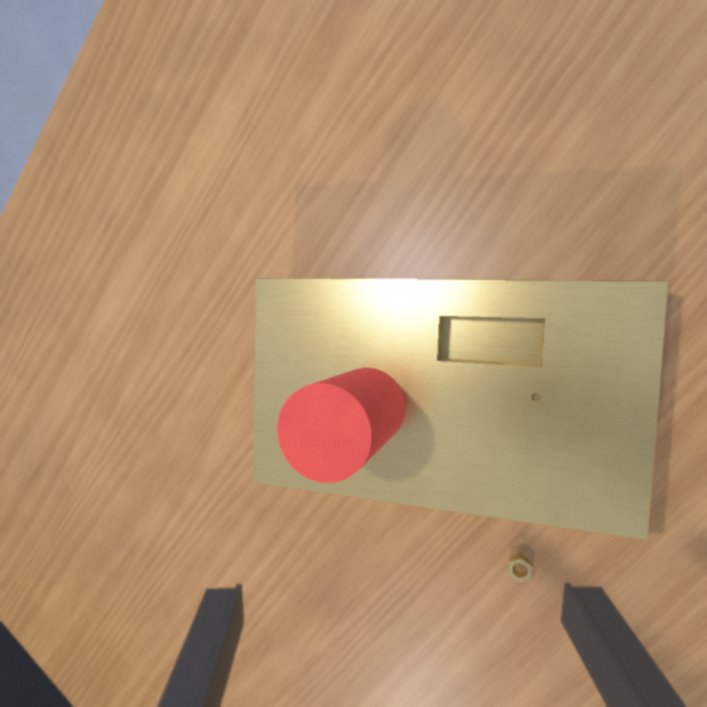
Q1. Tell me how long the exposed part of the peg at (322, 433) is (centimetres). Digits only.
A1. 7

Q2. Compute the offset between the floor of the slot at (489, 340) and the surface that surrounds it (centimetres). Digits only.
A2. 2

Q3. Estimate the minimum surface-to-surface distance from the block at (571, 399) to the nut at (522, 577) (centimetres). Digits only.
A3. 4

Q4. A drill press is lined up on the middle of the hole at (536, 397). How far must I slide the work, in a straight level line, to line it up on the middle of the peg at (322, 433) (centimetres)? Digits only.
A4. 9

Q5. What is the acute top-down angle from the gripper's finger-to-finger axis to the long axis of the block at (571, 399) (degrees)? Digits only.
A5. 2

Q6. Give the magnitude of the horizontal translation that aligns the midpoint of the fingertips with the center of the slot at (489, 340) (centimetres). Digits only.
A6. 5

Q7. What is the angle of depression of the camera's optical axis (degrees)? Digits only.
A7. 72

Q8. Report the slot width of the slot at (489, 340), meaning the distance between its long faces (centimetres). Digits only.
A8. 2

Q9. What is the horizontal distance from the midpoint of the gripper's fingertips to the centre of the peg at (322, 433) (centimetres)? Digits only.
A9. 5

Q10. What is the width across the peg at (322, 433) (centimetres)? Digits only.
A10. 4

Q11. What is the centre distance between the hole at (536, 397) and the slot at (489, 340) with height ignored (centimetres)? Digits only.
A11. 4

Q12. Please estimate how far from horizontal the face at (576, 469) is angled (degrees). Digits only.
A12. 0

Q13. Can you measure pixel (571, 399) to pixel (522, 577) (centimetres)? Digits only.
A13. 12

